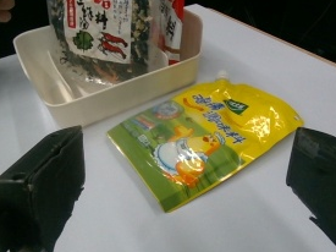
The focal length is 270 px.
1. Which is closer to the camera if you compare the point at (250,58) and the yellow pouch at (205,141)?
The yellow pouch at (205,141)
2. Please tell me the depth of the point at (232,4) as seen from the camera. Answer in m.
~1.514 metres
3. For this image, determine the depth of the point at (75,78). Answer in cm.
~40.6 centimetres
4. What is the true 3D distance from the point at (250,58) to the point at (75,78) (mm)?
~289 millimetres
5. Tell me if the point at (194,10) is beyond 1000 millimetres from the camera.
No
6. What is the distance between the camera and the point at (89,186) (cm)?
~28.0 centimetres
